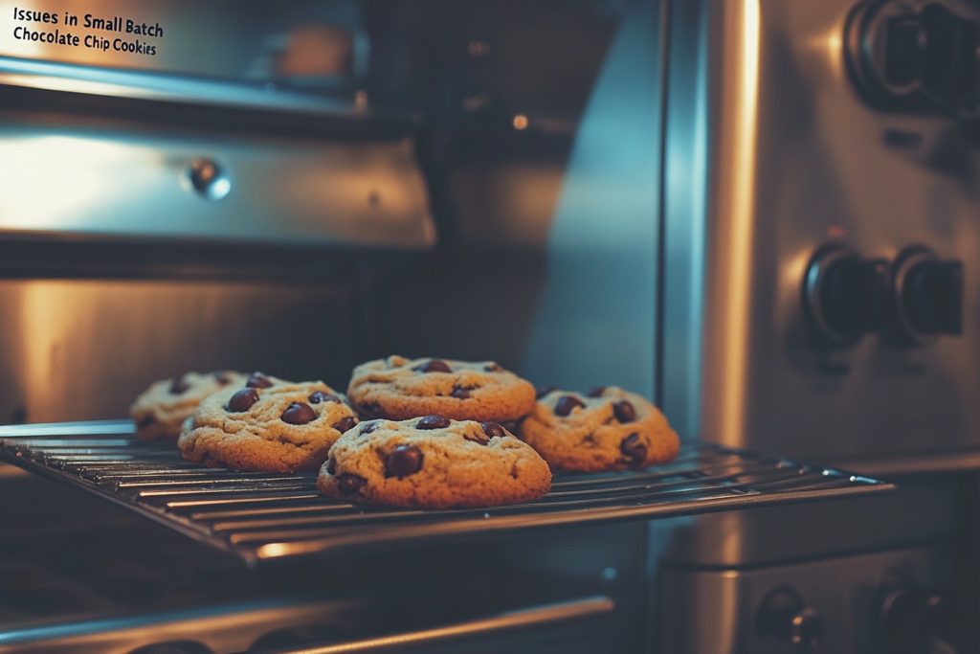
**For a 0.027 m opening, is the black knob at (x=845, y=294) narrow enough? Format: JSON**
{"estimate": false}

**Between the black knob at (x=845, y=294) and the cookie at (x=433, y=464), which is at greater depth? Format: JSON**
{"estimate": "black knob"}

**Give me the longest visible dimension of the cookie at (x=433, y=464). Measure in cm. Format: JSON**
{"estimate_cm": 8.3}

